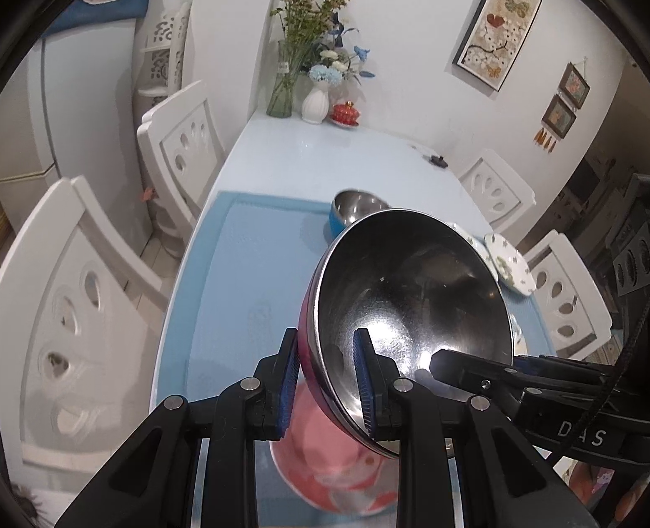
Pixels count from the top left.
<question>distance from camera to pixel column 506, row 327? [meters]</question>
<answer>Around 0.12 meters.</answer>
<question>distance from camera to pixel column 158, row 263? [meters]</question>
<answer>Around 1.10 meters.</answer>
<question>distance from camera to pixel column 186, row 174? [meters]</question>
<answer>Around 0.47 meters.</answer>
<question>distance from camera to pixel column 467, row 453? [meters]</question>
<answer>Around 0.05 meters.</answer>
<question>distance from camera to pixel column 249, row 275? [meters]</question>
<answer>Around 0.33 meters.</answer>
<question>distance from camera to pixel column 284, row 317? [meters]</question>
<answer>Around 0.31 meters.</answer>
